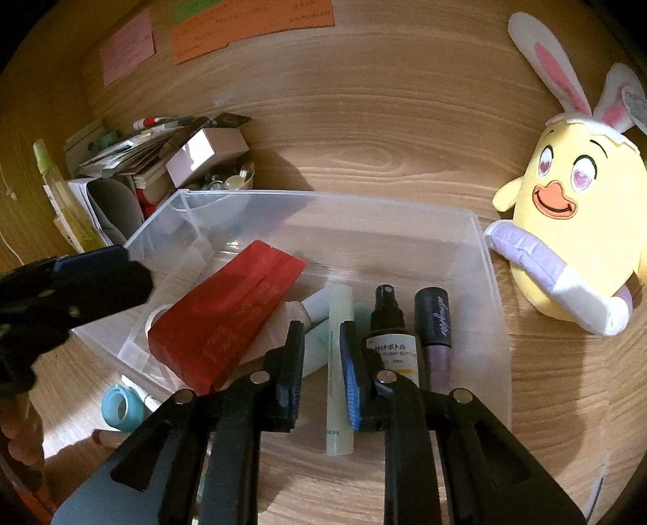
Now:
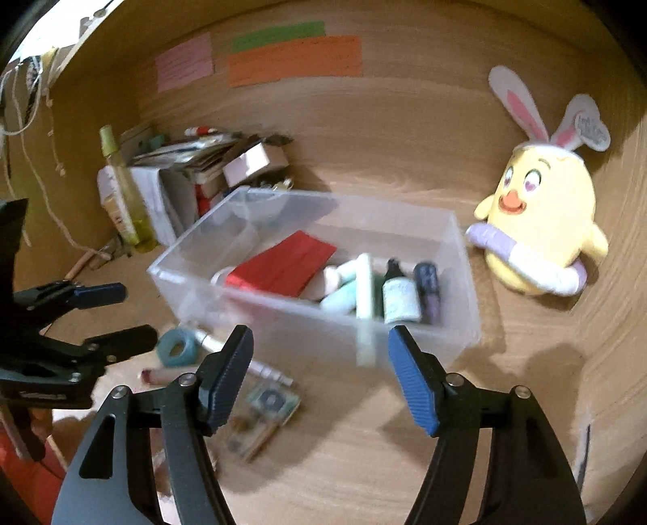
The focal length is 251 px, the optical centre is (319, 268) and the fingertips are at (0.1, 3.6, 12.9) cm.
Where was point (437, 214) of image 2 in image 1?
[449, 215]
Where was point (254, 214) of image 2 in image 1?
[205, 220]
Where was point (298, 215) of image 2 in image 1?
[264, 215]
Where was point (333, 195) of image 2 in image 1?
[302, 191]
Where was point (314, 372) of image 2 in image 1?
[270, 460]
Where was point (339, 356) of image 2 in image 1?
[302, 441]
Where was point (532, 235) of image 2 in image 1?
[583, 252]
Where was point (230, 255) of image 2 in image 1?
[179, 276]
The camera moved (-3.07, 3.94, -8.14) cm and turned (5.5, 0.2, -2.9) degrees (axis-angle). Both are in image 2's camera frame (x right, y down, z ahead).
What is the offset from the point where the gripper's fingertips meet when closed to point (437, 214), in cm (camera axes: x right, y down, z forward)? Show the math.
Same point in image 1: (449, 215)
Lens distortion: too large to triangulate
Depth by eye ≈ 24.0 cm
Right of the camera ≈ 12.5 cm
Down from the camera ≈ -5.7 cm
From the fingertips = (right, down, depth) − fingertips = (12.5, -5.7, 24.0) − (0.1, 3.6, 12.9) = (12.4, -9.3, 11.1) cm
Between the fingers? no
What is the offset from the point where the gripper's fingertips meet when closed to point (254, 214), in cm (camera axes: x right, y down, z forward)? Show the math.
Same point in image 1: (205, 220)
Lens distortion: too large to triangulate
Depth by eye ≈ 31.2 cm
Right of the camera ≈ -8.3 cm
Down from the camera ≈ -7.0 cm
From the fingertips = (right, down, depth) − fingertips = (-8.3, -7.0, 31.2) − (0.1, 3.6, 12.9) = (-8.4, -10.6, 18.3) cm
Between the fingers? no
